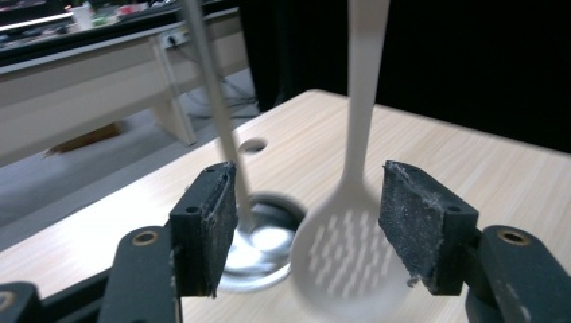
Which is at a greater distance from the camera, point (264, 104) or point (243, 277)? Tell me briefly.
I think point (264, 104).
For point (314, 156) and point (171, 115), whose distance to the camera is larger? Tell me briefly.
Farther: point (171, 115)
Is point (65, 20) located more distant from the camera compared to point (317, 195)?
yes
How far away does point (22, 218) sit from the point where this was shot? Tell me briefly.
1.34 m, roughly.
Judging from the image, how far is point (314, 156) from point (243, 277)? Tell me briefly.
It's about 0.24 m.
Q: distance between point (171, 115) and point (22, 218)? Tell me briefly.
About 0.84 m apart.
